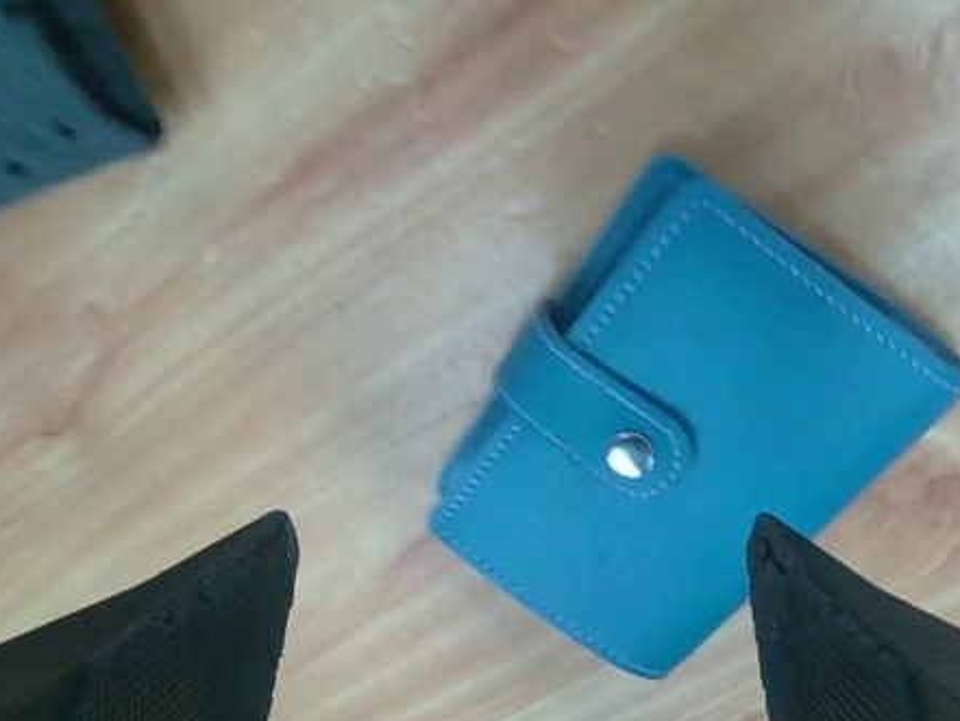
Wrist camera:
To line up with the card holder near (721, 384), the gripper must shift right.
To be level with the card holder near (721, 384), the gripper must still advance 1.7in.
